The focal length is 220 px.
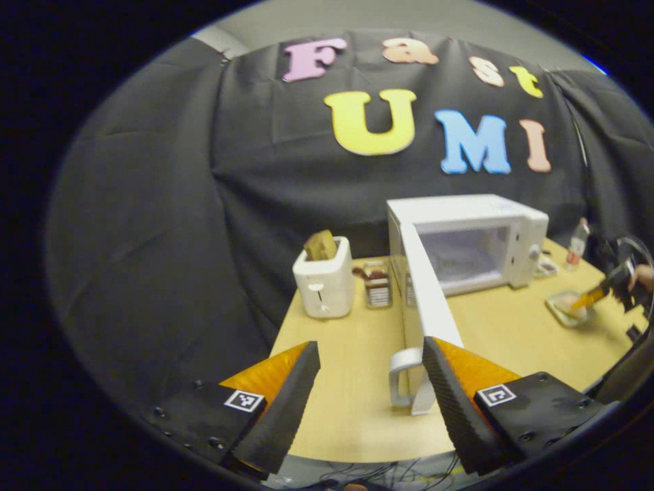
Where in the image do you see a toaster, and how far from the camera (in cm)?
(323,279), 52.1 cm

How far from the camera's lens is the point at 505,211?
0.452 meters

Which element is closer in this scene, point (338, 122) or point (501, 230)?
point (501, 230)

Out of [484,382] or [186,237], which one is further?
[186,237]

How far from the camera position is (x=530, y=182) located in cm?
64.8

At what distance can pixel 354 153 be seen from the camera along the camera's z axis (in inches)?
28.24

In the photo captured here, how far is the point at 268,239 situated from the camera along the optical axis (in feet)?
2.955

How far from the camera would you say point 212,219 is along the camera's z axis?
777 millimetres

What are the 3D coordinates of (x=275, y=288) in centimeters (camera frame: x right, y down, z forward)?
(-25.2, 23.1, 100.9)

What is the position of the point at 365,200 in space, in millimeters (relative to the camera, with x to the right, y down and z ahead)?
(139, -191, 782)

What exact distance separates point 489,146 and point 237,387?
1.068 meters

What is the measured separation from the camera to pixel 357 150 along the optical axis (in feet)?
2.347

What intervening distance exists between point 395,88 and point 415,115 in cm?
16.2

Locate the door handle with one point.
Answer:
(403, 375)

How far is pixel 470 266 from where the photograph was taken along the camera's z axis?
61.5 centimetres

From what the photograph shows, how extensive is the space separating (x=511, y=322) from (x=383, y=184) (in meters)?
0.675

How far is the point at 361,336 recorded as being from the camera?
0.500 metres

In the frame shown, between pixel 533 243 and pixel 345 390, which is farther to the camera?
pixel 533 243

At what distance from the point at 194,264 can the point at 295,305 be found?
15.70 inches
